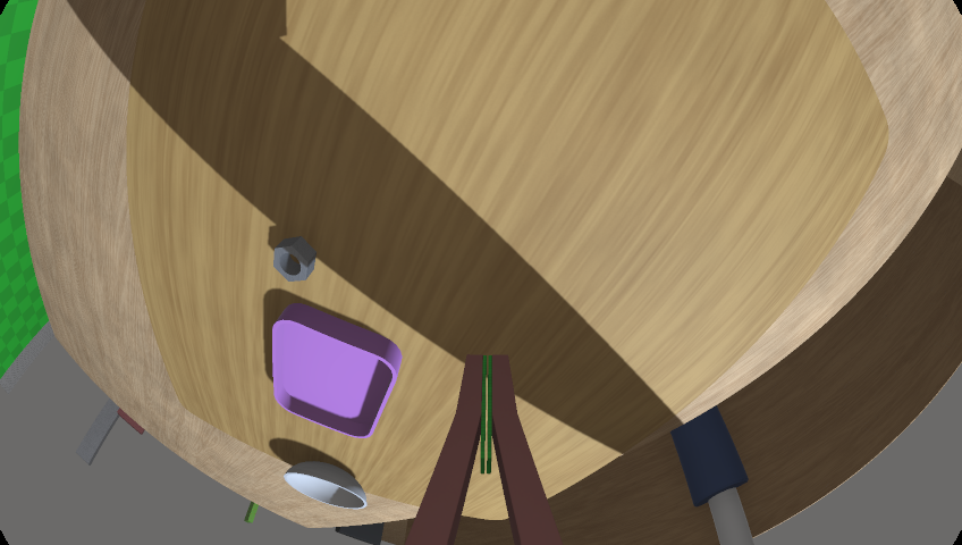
The bowl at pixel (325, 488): does the gripper go up or down in its camera picture to point straight at it?
1) up
2) down
2
How far into the scene is the tray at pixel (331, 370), counting from the camera?
1) 17.1 in
2) 7.8 in
2
How far is it, along the gripper's heading, from the fingertips to the nut?
1) 1.7 in
2) 3.1 in
3) 5.7 in
1
need to line the fingers up with the tray, which way, left or right?
1) left
2) right
1
